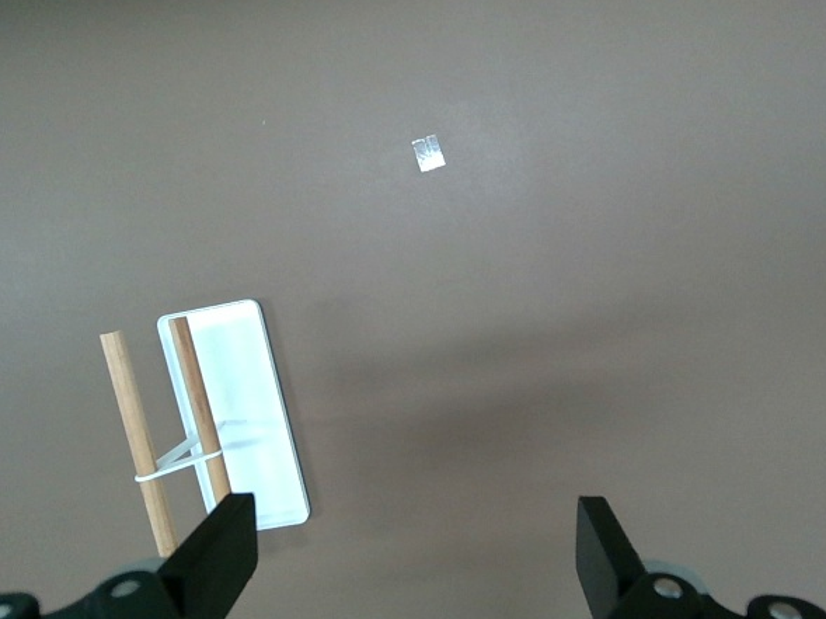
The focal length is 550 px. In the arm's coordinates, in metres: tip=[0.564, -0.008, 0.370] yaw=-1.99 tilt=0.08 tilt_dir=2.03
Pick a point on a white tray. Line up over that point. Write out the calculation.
White tray: pixel (232, 344)
Where the gripper would land: (463, 306)
Gap right in the picture ≈ -0.231 m
Gap up in the picture ≈ -0.035 m
Picture right, in the arm's axes = (cos(yaw), sin(yaw)) = (cos(-1.99), sin(-1.99)) = (-0.407, -0.913)
Picture up, in the arm's axes = (-sin(yaw), cos(yaw)) = (0.913, -0.407)
Move = gap right × picture right + gap up × picture up = -0.231 × (-0.407, -0.913) + (-0.035) × (0.913, -0.407) = (0.062, 0.225) m
Goal = tip + move = (0.564, -0.008) + (0.062, 0.225) = (0.626, 0.217) m
Distance to move = √(0.062² + 0.225²) = 0.233 m
Lined up to begin with (within 0.02 m)? 0.233 ≥ 0.02, so no
